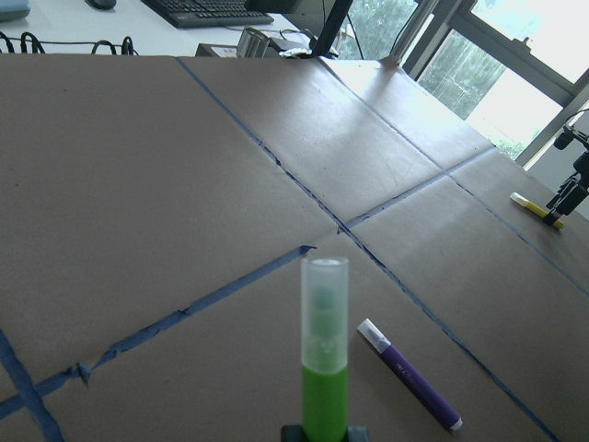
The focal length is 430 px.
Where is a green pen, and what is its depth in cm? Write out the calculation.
Pixel: (324, 276)
Edge pixels: (302, 349), (346, 349)
Size in pixels = 346 − 302 = 44 px
Actual size ≈ 1.5 cm
Distance from the camera = focal length × actual size / size in pixels = 430 × 1.5 / 44 = 14.7 cm
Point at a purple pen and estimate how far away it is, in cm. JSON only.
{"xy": [414, 381], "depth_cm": 42.7}
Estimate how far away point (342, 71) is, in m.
1.041
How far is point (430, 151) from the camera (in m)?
0.932
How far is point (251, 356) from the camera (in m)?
0.376
